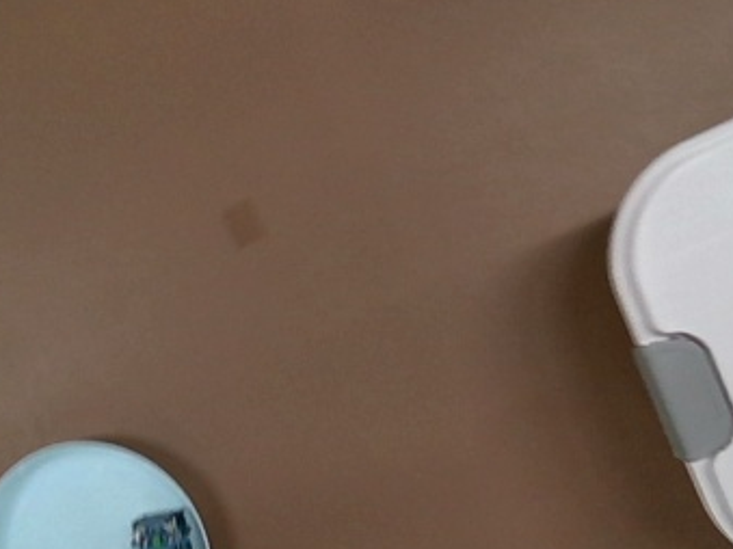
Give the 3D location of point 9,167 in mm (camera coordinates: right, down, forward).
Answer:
(-265, -79, 624)

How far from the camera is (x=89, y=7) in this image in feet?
2.031

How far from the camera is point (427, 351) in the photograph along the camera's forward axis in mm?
592

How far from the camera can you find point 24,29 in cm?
62.4

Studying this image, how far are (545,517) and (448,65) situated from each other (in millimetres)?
323

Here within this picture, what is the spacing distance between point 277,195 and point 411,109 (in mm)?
112

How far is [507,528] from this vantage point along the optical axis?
0.584 meters

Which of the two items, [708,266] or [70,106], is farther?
[70,106]

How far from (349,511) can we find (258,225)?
21.6cm

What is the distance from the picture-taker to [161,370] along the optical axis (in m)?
0.611

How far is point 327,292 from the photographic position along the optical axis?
0.599 metres

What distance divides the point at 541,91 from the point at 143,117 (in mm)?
282

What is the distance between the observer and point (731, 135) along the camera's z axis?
42.8 cm

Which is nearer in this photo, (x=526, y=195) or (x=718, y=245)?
(x=718, y=245)

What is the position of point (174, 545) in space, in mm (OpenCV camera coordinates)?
(-137, 194, 583)

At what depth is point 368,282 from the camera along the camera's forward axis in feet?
1.956

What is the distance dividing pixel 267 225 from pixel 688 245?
0.294 metres

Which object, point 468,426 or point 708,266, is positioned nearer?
point 708,266

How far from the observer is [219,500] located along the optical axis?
0.606 m

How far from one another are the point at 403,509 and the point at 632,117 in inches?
12.39

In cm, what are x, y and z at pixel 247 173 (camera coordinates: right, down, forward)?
(-8.5, -7.1, 60.6)

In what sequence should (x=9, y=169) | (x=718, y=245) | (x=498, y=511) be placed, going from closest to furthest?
(x=718, y=245), (x=498, y=511), (x=9, y=169)

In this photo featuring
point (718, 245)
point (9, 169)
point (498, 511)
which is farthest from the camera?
point (9, 169)
